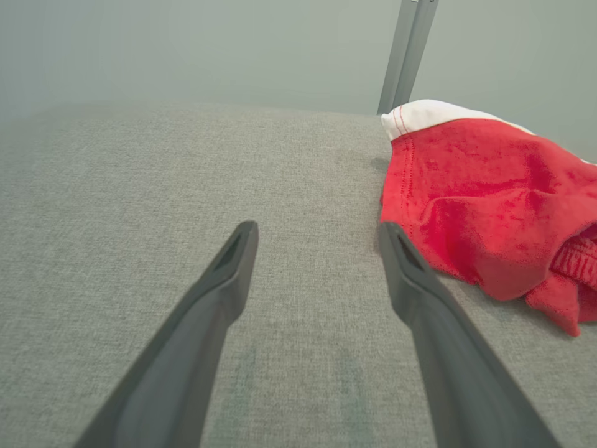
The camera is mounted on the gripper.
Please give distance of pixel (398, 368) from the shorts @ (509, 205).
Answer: around 11.0 centimeters
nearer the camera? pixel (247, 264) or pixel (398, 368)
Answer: pixel (247, 264)
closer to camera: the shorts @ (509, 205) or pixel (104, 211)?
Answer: the shorts @ (509, 205)
